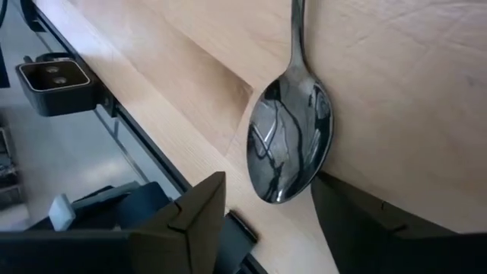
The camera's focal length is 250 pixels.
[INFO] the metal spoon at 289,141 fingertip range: 2.2 centimetres
